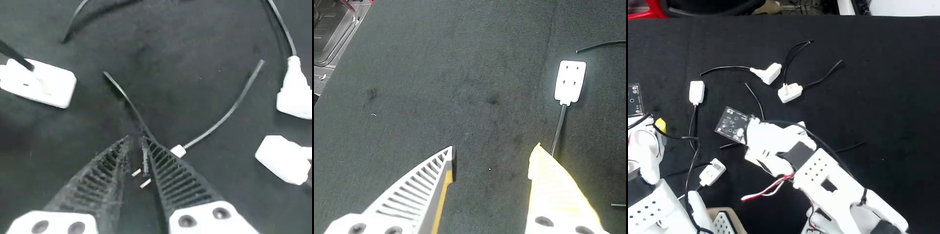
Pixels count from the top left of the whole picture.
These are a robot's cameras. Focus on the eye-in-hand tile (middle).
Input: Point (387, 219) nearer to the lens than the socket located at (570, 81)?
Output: Yes.
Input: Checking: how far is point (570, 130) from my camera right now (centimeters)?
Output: Approximately 26.7 centimeters.
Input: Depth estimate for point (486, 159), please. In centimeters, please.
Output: Approximately 28.5 centimeters.
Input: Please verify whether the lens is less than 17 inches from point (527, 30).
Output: Yes.
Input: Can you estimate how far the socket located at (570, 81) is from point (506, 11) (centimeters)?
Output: Approximately 17.0 centimeters.
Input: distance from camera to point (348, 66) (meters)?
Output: Approximately 0.429 meters.
